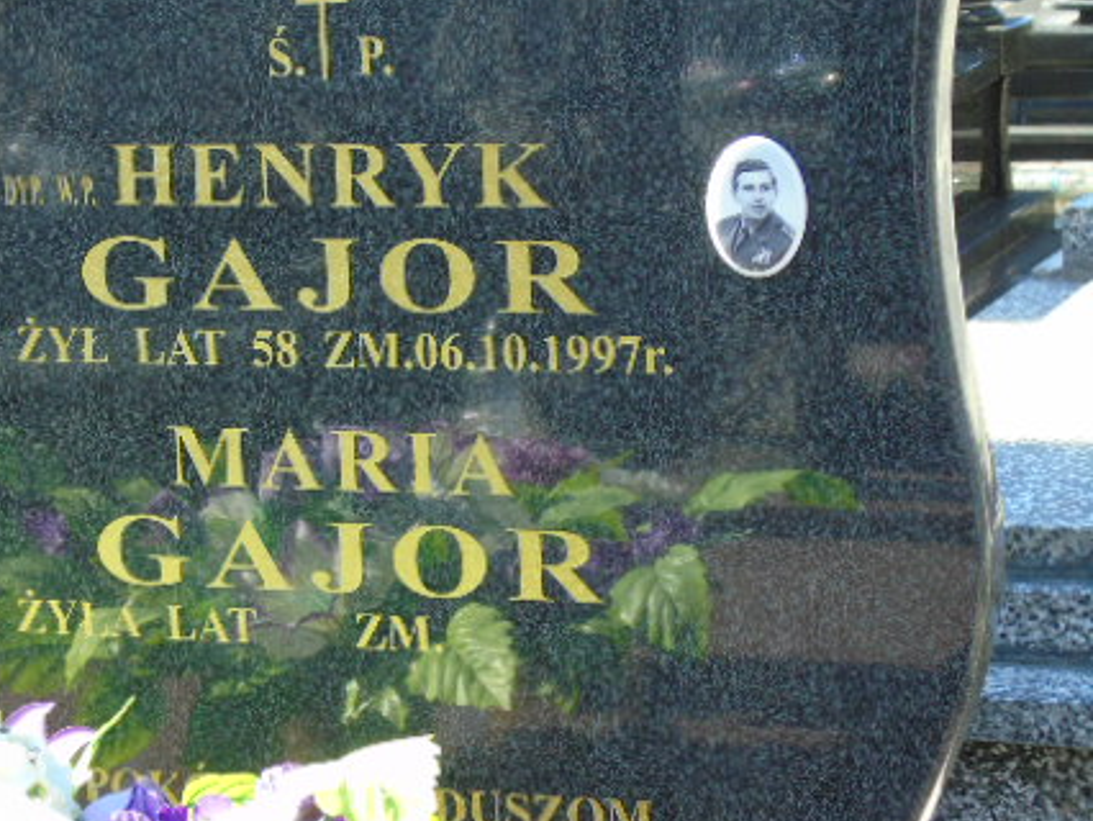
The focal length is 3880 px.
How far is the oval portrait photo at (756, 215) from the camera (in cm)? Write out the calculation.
Opposite edges: (756, 134), (756, 278)
Actual size ≈ 11.9 cm
Apparent size = 278 − 134 = 144 px
Depth = focal length × actual size ÷ apparent size = 3880 × 11.9 ÷ 144 = 320.6 cm
